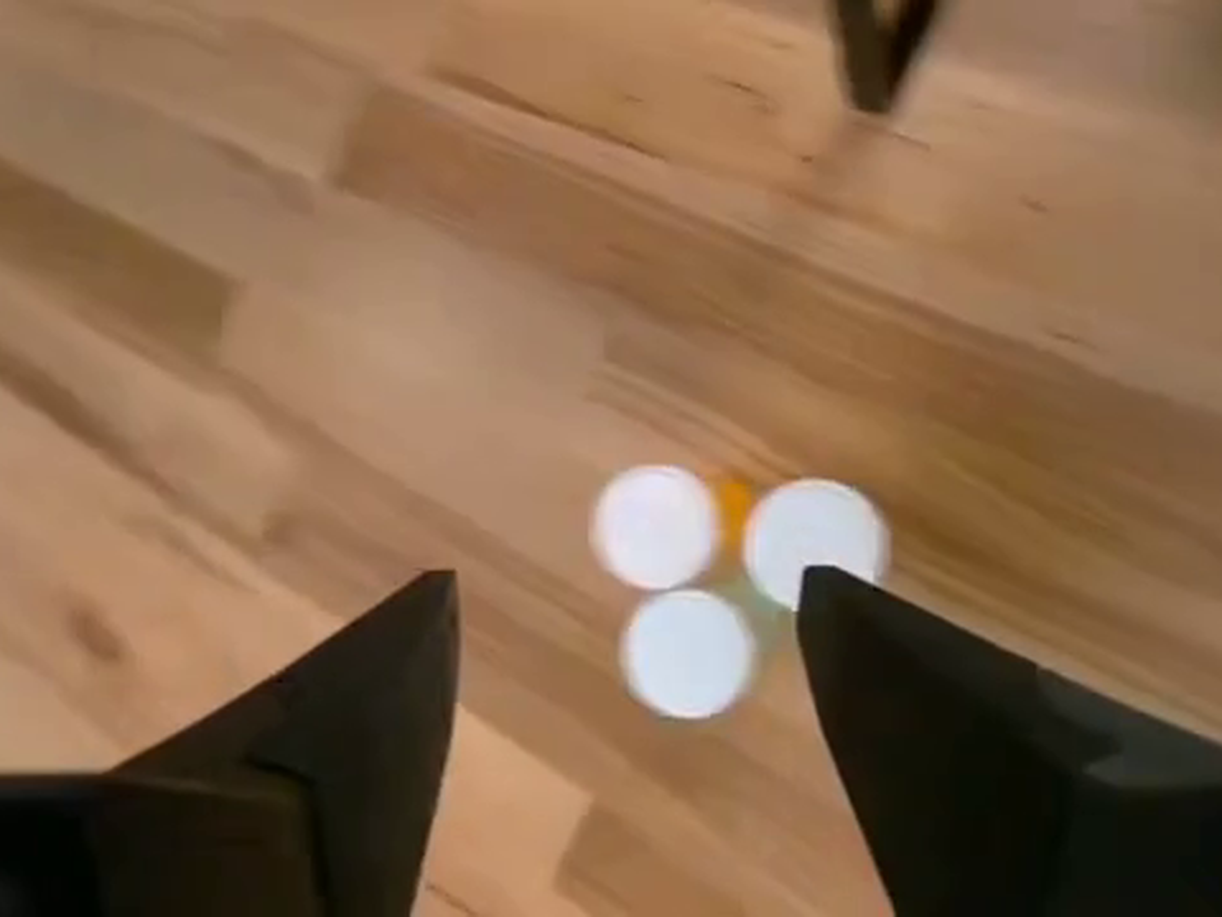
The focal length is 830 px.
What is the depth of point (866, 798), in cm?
8.8
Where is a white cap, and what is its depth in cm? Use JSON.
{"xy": [815, 526], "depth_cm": 16.2}
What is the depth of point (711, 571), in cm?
18.1
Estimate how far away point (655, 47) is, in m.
0.24
